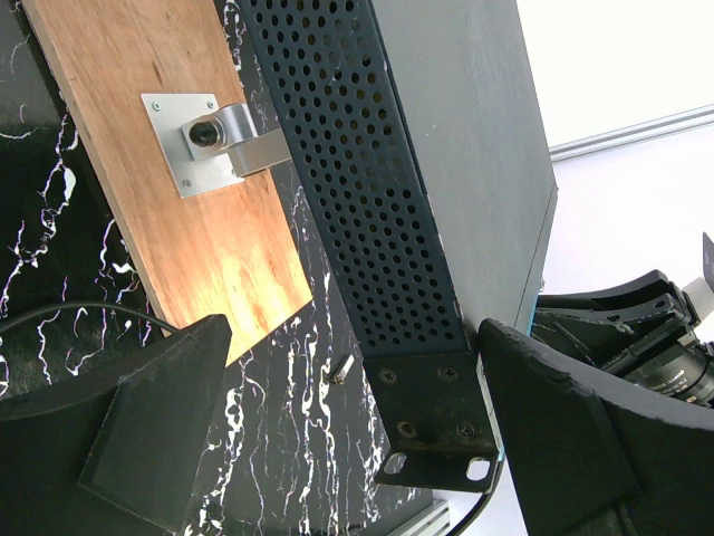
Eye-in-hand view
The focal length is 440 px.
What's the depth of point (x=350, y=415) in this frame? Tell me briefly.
That's 25.6 inches.
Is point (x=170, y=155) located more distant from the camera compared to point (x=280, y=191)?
no
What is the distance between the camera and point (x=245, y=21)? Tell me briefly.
The depth is 5.3 inches.
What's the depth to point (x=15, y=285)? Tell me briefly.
11.8 inches from the camera.
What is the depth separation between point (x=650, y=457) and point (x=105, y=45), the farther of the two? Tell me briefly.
12.3 inches behind.
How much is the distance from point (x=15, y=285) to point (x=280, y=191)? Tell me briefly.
approx 13.3 inches
